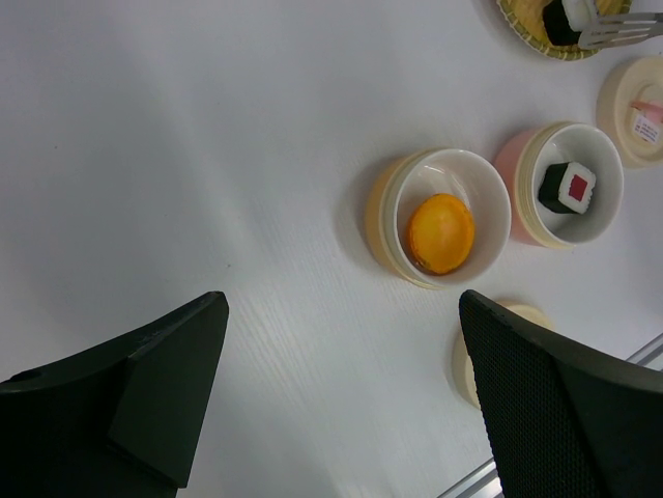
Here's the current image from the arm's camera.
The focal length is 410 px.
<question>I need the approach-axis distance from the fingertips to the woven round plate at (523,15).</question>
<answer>322 mm</answer>
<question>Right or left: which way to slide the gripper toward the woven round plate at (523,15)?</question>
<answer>Right</answer>
